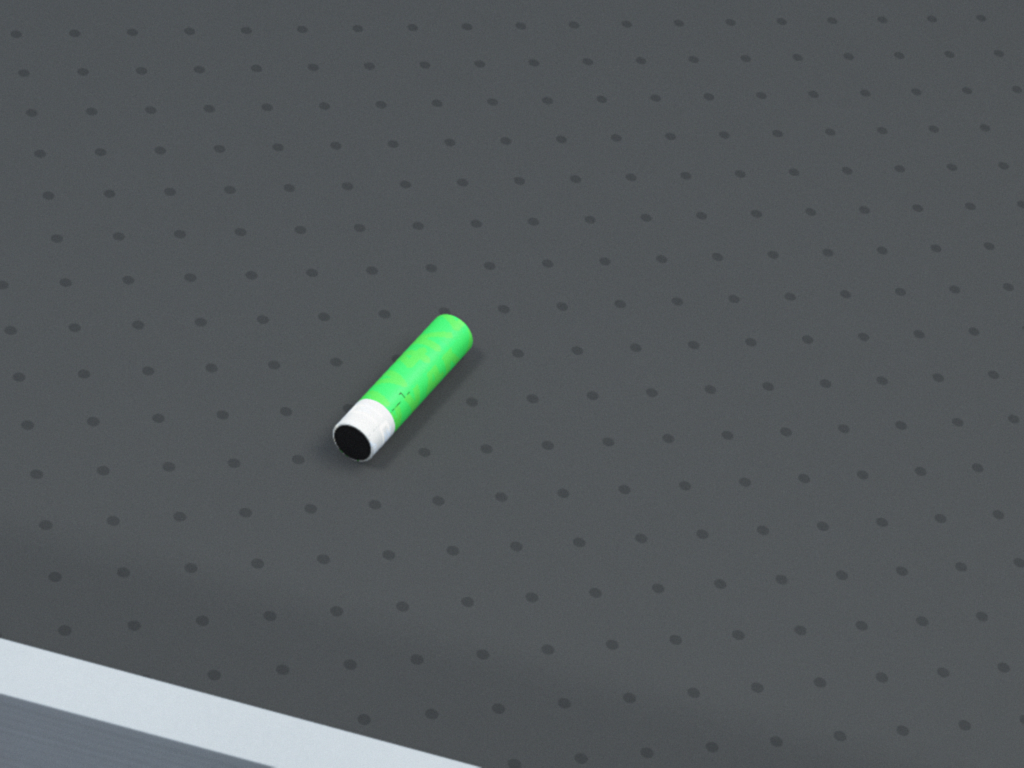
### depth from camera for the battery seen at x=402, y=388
70.2 centimeters.

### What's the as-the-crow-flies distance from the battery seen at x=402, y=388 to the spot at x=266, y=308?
4.4 centimeters.

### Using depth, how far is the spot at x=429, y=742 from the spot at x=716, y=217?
18.3 centimeters.

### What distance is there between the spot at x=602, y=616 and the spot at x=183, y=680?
9.3 centimeters.

